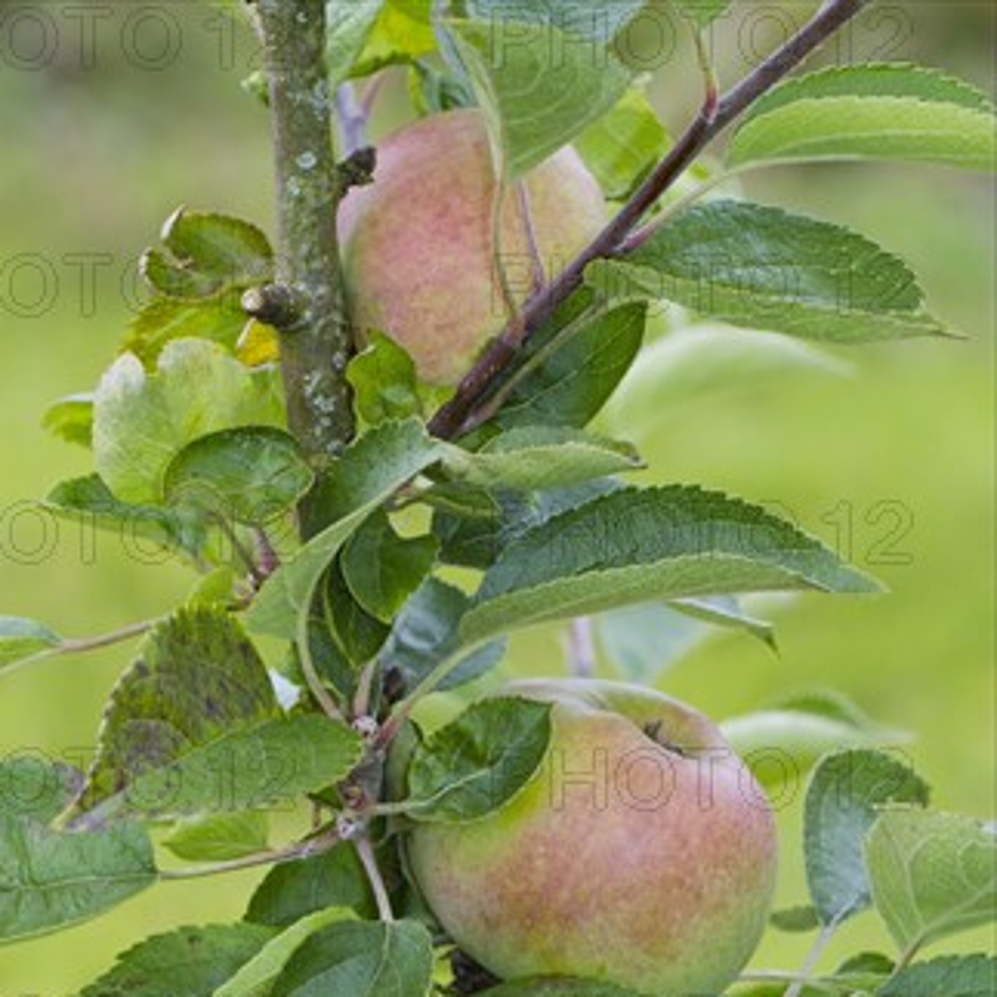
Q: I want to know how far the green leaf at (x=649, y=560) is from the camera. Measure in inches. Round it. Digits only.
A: 31
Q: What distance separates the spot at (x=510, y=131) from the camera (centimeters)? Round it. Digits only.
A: 75
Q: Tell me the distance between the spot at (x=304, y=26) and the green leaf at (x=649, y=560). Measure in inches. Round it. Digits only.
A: 5
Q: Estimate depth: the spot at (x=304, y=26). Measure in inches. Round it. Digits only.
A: 31
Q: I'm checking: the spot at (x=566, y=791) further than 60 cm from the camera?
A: Yes
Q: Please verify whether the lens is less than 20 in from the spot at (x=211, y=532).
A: No
